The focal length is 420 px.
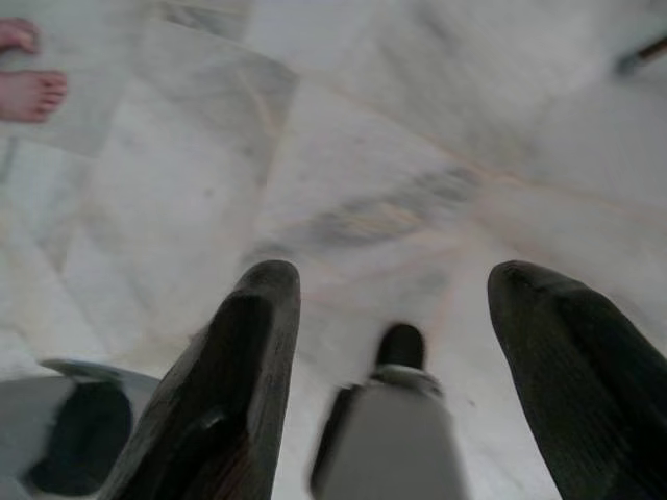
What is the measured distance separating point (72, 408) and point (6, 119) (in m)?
0.79

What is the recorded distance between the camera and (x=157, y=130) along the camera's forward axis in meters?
0.77

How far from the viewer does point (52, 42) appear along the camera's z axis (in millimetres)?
825

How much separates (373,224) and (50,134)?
2.165 feet

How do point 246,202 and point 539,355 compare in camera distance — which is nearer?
point 539,355

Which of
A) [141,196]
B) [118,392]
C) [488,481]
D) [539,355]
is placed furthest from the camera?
[141,196]

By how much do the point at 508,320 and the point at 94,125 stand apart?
0.90 meters

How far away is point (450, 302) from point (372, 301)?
0.369ft

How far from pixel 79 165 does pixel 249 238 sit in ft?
1.29

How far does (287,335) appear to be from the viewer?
0.278 feet

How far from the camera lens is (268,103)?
27.64 inches

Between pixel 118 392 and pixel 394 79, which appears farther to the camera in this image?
pixel 394 79

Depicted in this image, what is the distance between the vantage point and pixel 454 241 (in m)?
0.61

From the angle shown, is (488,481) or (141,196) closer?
(488,481)

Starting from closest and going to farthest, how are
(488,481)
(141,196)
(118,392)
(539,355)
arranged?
(539,355)
(118,392)
(488,481)
(141,196)

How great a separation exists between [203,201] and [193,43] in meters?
0.31

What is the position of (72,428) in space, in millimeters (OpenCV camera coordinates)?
(-180, 126, 289)

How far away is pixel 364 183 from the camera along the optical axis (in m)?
0.64

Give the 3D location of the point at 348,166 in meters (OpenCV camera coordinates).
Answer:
(0.024, -0.124, 0.650)

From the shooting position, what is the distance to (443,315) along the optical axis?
0.60m

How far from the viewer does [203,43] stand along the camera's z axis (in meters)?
0.77

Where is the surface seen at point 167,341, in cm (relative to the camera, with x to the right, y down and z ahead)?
(-27.2, 15.6, 68.7)

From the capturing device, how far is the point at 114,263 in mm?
742
